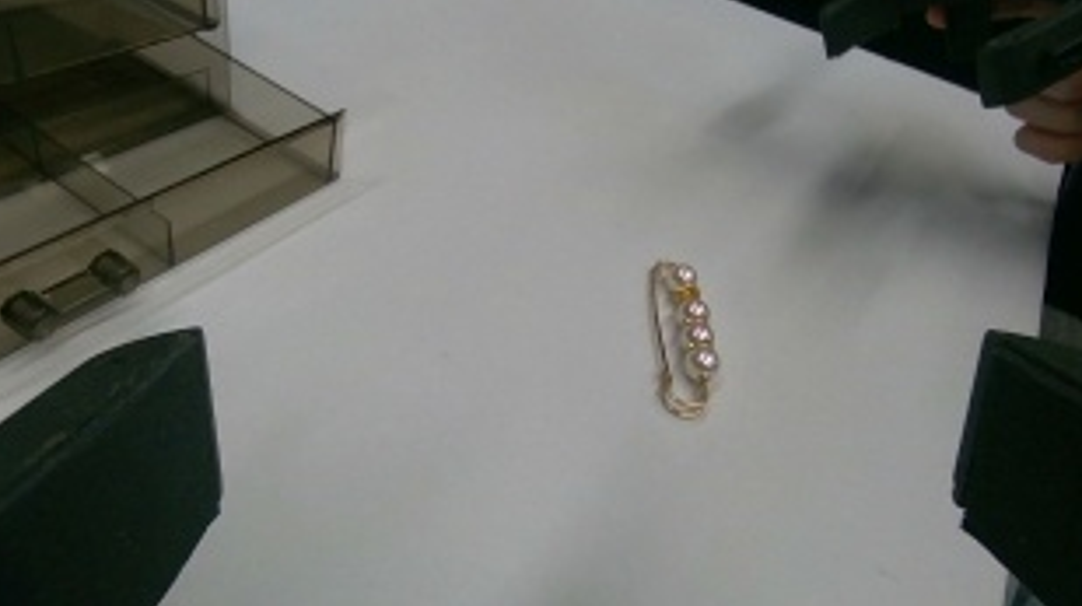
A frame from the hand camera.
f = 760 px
gripper aperture needed for the clip (millimeters)? Format: JSON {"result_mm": 19}
